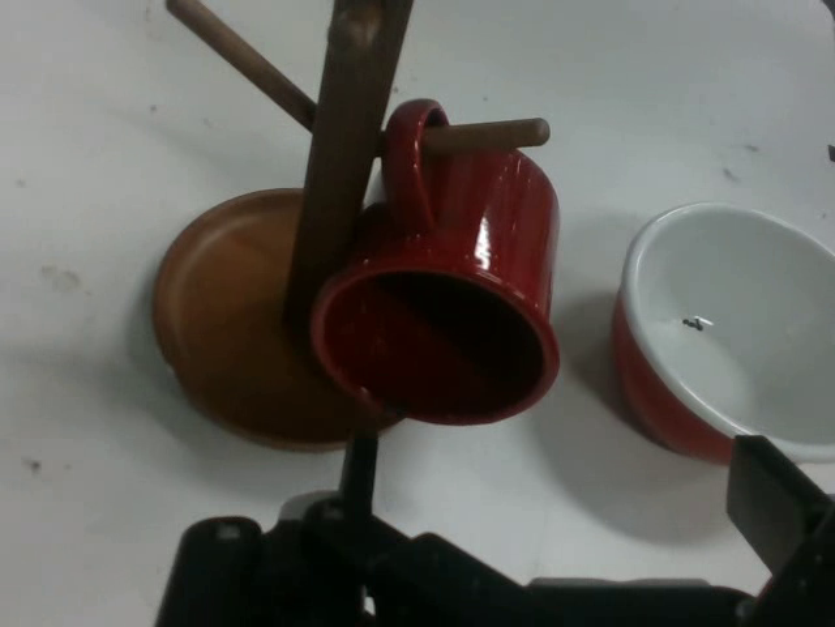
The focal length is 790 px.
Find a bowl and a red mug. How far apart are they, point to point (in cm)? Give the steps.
Bowl: at (731, 327), depth: about 45.7 cm
Red mug: at (450, 299), depth: about 37.6 cm
Difference across the image: about 16.5 cm
Depth difference = 45.7 - 37.6 = 8.1 cm
Distance = sqrt(difference across the image^2 + depth difference^2) = sqrt(16.5^2 + 8.1^2) = 18.4 cm
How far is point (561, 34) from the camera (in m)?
0.594
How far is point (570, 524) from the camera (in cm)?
38.6
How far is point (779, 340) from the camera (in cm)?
44.5
